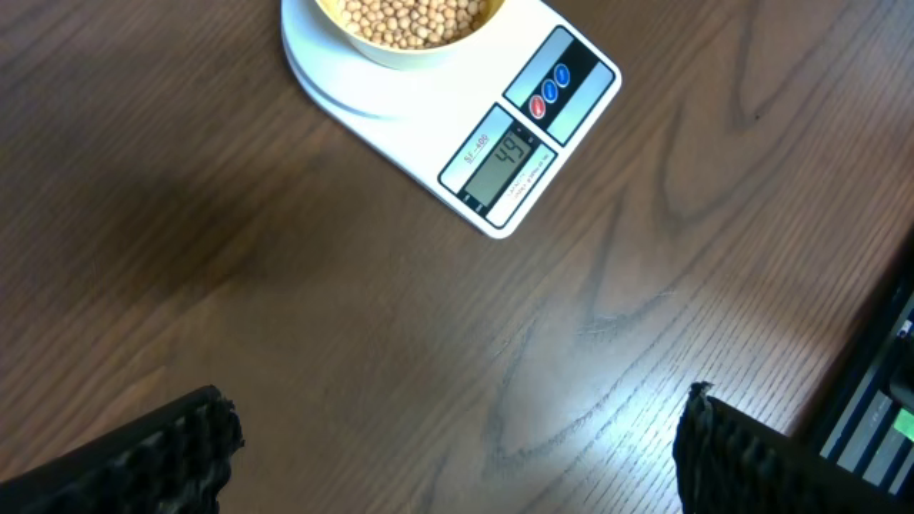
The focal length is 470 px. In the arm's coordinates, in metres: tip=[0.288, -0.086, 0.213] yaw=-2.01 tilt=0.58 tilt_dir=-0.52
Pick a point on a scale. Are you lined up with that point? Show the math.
Scale: pixel (480, 120)
Where the gripper would land: (441, 347)
Gap right in the picture ≈ 0.022 m
Gap up in the picture ≈ 0.150 m
Picture right, in the arm's axes = (cos(yaw), sin(yaw)) = (cos(-2.01), sin(-2.01)) = (-0.425, -0.905)
Picture up, in the arm's axes = (-sin(yaw), cos(yaw)) = (0.905, -0.425)
Move = gap right × picture right + gap up × picture up = 0.022 × (-0.425, -0.905) + 0.150 × (0.905, -0.425) = (0.126, -0.084) m
Goal = tip + move = (0.288, -0.086) + (0.126, -0.084) = (0.414, -0.170) m
Distance to move = √(0.126² + (-0.084)²) = 0.151 m
Lined up (within 0.02 m)? 0.151 ≥ 0.02, so no
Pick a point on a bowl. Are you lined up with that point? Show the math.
Bowl: pixel (394, 57)
Where the gripper would land: (441, 347)
Gap right in the picture ≈ -0.030 m
Gap up in the picture ≈ 0.165 m
Picture right, in the arm's axes = (cos(yaw), sin(yaw)) = (cos(-2.01), sin(-2.01)) = (-0.425, -0.905)
Picture up, in the arm's axes = (-sin(yaw), cos(yaw)) = (0.905, -0.425)
Move = gap right × picture right + gap up × picture up = -0.030 × (-0.425, -0.905) + 0.165 × (0.905, -0.425) = (0.162, -0.043) m
Goal = tip + move = (0.288, -0.086) + (0.162, -0.043) = (0.450, -0.129) m
Distance to move = √(0.162² + (-0.043)²) = 0.168 m
Lined up (within 0.02 m)? 0.168 ≥ 0.02, so no
